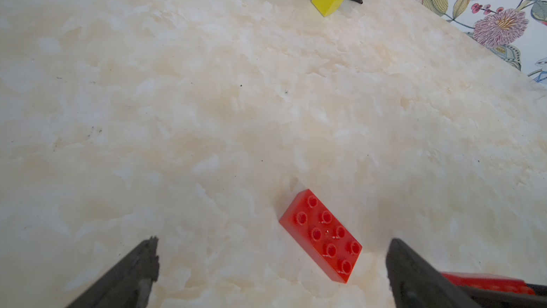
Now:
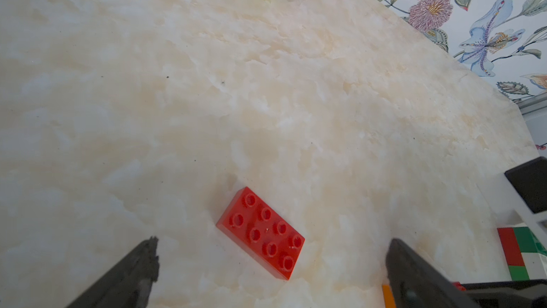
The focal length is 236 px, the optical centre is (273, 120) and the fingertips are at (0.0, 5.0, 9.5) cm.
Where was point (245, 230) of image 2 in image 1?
[307, 228]
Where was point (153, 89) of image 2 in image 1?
[229, 95]
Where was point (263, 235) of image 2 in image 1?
[323, 236]
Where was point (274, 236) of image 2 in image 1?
[334, 238]
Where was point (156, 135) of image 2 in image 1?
[231, 135]
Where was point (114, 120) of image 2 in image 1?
[199, 120]
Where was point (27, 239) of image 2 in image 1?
[137, 209]
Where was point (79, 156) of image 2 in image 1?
[174, 147]
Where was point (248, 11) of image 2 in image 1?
[310, 27]
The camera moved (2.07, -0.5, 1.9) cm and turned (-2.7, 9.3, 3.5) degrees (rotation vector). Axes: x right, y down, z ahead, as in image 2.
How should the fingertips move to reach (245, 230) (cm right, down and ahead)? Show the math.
In image 1: (307, 228)
Lens distortion: small
Without the rotation = (307, 228) rotated by (2.7, -9.3, -3.5) degrees = (274, 213)
Shift in x = 274 - 245 = 29 px
Pixels from centre = 274 - 273 = 1 px
Depth = (focal length * move right - pixels from centre * move ahead) / shift = (236 * 2.07 - 1 * 1.9) / 29 = (488.52 - 1.9) / 29 = 486.62 / 29 = 16.8 cm
Right of the camera ~ -2.0 cm
Down from the camera ~ 7.3 cm
From the fingertips = (right, down, depth) - fingertips = (-2.0, 7.3, 16.8) - (0.0, 5.0, 9.5) = (-2.0, 2.3, 7.3) cm
Between the fingers? no
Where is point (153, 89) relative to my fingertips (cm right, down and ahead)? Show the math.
In image 1: (229, 95)
Lens distortion: small
Without the rotation = (229, 95) rotated by (2.7, -9.3, -3.5) degrees = (185, 86)
Shift in x = 185 - 153 = 32 px
Pixels from centre = 185 - 273 = -88 px
Depth = (focal length * move right - pixels from centre * move ahead) / shift = (236 * 2.07 - (-88) * 1.9) / 32 = (488.52 - (-167.2)) / 32 = 655.72 / 32 = 20.5 cm
Right of the camera ~ -10.4 cm
Down from the camera ~ -2.5 cm
From the fingertips = (right, down, depth) - fingertips = (-10.4, -2.5, 20.5) - (0.0, 5.0, 9.5) = (-10.4, -7.5, 11.0) cm
Between the fingers? no
